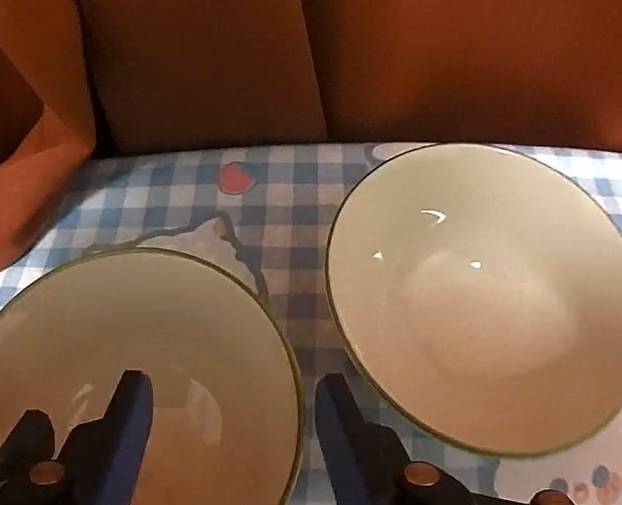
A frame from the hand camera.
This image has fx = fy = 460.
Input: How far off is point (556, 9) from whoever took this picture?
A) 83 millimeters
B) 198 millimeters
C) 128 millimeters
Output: B
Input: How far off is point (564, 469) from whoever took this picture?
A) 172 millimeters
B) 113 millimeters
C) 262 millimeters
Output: A
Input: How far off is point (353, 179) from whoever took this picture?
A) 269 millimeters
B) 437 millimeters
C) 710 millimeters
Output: A
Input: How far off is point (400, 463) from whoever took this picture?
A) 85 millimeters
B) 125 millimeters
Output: A
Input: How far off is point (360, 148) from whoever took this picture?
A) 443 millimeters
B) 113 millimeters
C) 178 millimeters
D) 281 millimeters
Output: D
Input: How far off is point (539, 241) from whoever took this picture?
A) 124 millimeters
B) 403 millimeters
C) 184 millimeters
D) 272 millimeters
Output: C
